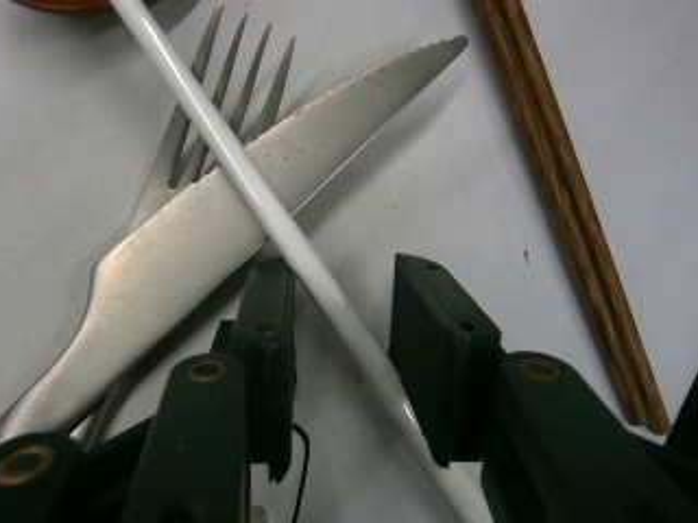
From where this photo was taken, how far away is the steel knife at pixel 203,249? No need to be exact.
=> It's roughly 0.10 metres from the lens.
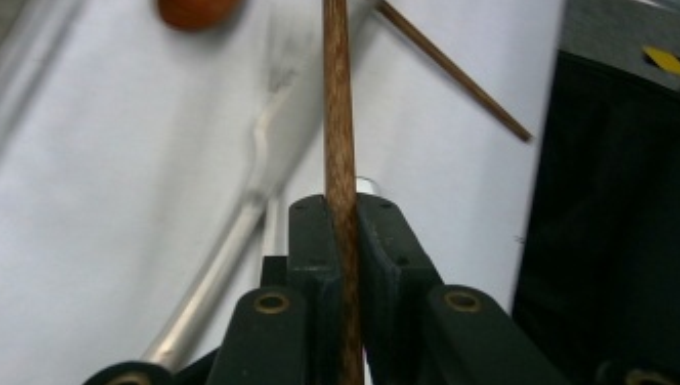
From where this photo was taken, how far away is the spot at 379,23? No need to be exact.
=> It's roughly 0.24 metres from the lens.
